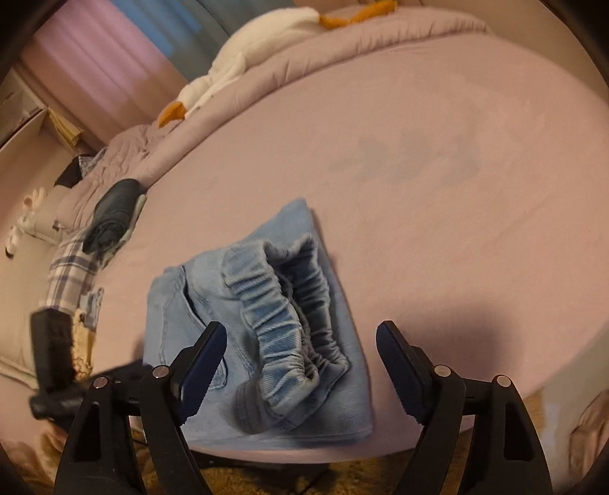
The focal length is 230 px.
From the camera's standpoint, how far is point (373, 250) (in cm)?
16.6

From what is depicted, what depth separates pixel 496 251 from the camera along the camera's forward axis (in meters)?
0.12

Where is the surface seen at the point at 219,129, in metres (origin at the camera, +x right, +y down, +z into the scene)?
(-0.227, -0.360, 0.554)

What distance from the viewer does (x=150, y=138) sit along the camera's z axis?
96.5cm

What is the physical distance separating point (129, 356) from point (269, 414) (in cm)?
30.6

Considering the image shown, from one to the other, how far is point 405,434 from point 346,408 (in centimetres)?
4.1

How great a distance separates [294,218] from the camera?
0.649 ft

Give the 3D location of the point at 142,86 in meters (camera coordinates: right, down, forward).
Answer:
(-1.020, -1.109, 0.932)

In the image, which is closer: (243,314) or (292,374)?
(292,374)

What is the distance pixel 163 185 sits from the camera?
572mm

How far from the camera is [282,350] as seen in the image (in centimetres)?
12.3

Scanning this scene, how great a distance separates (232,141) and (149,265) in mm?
300

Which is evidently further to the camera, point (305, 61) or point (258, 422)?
point (305, 61)

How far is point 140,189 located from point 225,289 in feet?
2.46

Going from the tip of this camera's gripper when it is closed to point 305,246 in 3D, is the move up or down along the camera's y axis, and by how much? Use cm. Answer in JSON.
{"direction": "up", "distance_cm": 4.6}

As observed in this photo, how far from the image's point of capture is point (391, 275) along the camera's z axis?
5.94 inches

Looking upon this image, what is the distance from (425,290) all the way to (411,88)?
0.29 metres

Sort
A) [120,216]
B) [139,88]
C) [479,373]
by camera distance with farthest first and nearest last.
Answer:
[139,88], [120,216], [479,373]

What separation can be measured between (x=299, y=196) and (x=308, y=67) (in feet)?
1.54

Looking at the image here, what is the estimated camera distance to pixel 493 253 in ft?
0.39

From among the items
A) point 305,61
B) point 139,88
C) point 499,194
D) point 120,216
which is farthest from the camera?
point 139,88

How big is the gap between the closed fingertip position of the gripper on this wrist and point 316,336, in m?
0.02

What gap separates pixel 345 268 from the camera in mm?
171

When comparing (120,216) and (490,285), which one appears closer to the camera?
(490,285)

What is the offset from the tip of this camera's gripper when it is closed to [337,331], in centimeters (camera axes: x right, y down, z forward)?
(2.3, 1.1, 2.1)

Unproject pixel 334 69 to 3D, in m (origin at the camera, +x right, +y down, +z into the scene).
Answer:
(0.075, -0.439, 0.413)

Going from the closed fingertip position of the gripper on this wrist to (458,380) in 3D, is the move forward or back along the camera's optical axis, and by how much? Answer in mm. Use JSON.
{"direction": "back", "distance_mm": 68}
